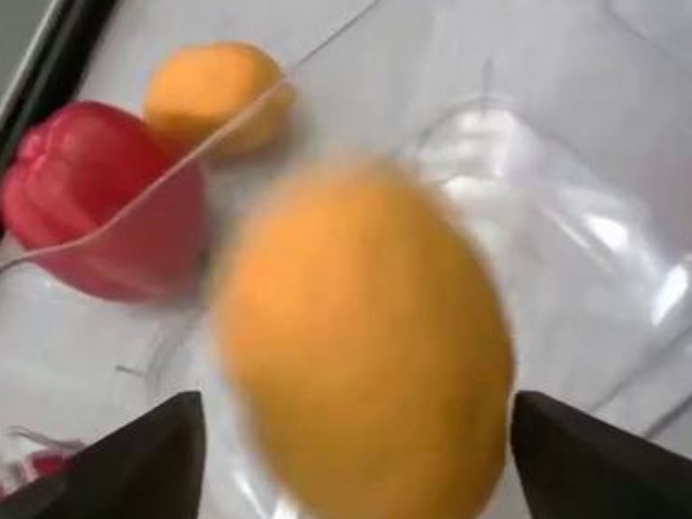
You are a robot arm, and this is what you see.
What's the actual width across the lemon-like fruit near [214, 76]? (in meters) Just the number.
0.045
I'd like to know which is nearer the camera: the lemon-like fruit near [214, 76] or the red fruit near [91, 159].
red fruit
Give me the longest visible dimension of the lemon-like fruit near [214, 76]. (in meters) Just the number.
0.070
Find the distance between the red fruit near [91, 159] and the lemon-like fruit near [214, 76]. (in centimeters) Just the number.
7.5
